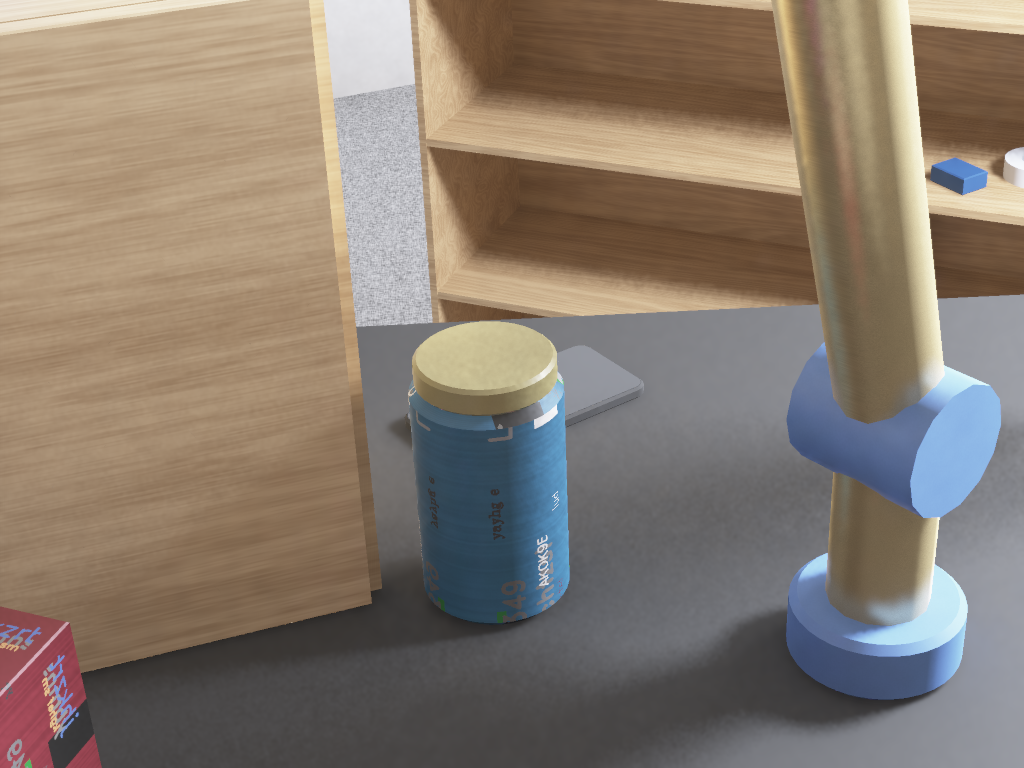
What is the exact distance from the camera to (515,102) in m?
1.920

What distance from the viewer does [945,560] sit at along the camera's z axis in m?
0.930

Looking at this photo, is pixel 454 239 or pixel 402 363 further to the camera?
pixel 454 239

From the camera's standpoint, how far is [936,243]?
192.5 cm

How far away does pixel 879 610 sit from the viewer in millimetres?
826

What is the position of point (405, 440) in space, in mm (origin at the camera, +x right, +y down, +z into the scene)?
(-66, 35, 1057)

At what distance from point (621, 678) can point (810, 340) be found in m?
0.368

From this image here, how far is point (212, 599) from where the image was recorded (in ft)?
2.880

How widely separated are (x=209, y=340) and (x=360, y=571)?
166 millimetres

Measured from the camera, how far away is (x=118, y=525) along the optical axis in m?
0.838

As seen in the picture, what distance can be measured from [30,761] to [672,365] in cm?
59.1

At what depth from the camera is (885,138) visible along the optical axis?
0.668m

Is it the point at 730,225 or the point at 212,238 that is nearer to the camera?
the point at 212,238

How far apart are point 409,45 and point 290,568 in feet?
9.071

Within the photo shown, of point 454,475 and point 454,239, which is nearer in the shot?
point 454,475

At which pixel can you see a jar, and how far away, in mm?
(490, 471), 841 mm

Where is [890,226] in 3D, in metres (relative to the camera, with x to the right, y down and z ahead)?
(0.155, -0.065, 0.696)

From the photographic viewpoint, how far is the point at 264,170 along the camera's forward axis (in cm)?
77.4
